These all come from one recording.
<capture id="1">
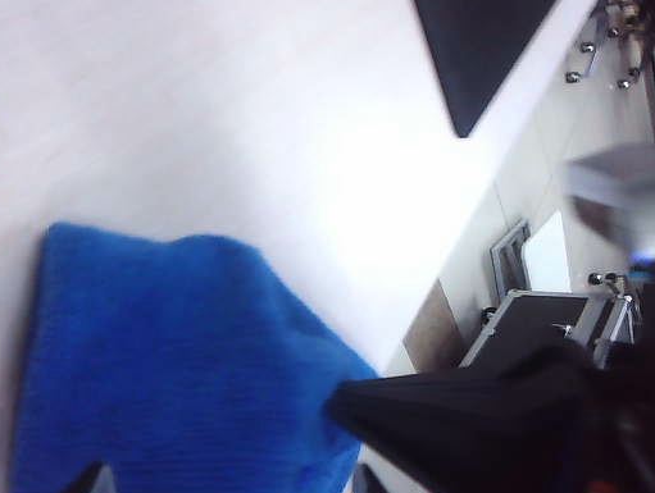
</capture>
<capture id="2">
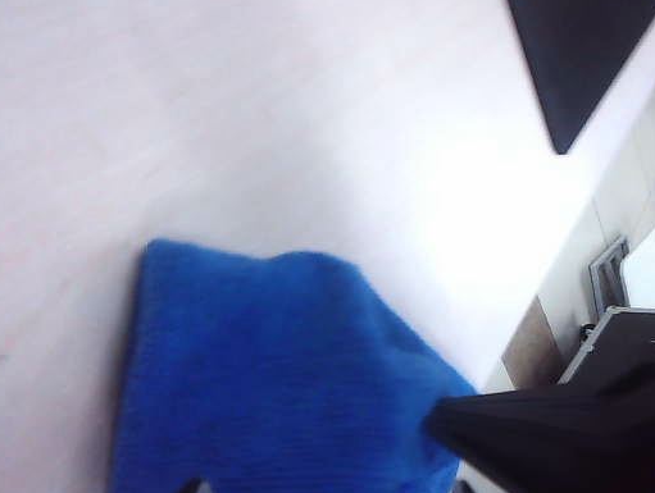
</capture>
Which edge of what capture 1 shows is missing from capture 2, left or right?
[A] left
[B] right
B
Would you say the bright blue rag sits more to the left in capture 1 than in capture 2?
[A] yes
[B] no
A
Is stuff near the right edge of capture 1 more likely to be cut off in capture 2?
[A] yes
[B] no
A
